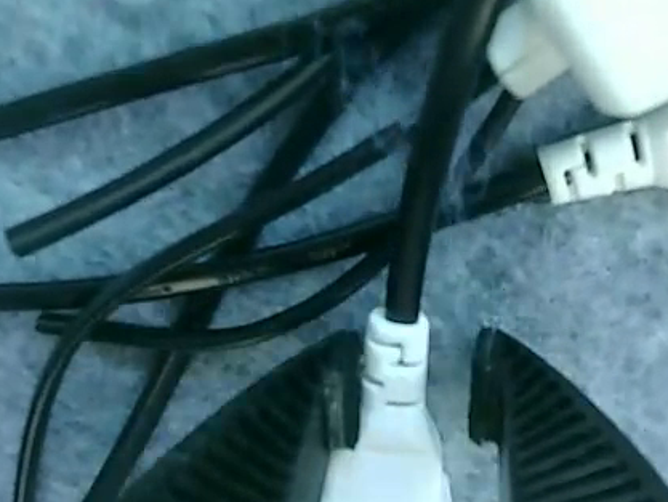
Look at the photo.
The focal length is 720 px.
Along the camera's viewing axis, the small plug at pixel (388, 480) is 11.8 centimetres out.
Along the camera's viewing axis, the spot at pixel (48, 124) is 11.7 centimetres out.
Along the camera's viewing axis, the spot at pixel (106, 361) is 13.1 centimetres out.
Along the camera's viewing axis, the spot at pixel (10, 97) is 11.9 centimetres out.
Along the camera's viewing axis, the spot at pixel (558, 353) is 12.0 centimetres out.
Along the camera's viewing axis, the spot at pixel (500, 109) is 10.6 centimetres out.
